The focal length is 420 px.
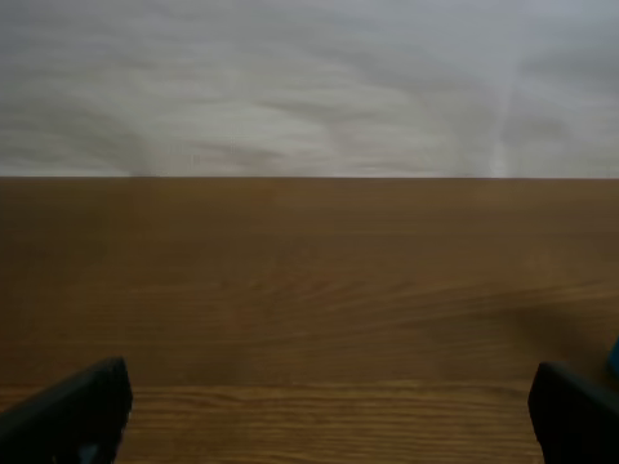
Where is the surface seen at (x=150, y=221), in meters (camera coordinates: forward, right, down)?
(0.523, -0.196, -0.014)

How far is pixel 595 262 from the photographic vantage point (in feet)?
1.436

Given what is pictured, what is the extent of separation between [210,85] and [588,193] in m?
0.554

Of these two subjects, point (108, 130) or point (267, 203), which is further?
point (108, 130)

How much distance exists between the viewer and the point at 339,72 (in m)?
0.564

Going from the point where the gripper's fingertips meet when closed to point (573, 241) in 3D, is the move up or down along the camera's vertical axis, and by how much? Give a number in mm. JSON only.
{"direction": "up", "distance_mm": 25}

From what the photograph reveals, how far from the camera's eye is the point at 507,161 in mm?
622

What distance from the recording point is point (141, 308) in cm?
38.3

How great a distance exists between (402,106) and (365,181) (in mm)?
119

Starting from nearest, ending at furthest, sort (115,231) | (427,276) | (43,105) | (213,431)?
(213,431), (427,276), (115,231), (43,105)

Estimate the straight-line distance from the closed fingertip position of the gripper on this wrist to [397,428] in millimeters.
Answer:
211

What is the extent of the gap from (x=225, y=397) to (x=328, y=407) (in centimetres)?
7.4

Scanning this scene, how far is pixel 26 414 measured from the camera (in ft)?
0.237

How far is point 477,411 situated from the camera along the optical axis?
11.23 inches

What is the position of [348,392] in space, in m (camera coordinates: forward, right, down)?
(0.302, 0.029, 0.116)

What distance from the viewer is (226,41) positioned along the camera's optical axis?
547 millimetres

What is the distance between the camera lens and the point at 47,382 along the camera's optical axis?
0.314 meters

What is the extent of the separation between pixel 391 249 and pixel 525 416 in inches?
8.72

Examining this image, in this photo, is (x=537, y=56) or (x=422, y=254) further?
(x=537, y=56)

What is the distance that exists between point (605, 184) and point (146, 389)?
66.5 centimetres

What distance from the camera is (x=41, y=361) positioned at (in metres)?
0.331

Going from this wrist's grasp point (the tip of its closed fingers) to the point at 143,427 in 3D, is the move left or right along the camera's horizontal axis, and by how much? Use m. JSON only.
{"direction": "left", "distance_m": 0.114}

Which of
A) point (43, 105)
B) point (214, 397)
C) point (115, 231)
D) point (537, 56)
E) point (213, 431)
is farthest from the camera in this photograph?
point (43, 105)

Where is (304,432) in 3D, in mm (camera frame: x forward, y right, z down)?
(275, -3, 132)

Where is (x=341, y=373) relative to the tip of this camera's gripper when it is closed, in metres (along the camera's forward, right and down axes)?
(0.221, 0.020, 0.072)

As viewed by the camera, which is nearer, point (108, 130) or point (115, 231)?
point (115, 231)

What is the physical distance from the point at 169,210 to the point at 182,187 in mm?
70
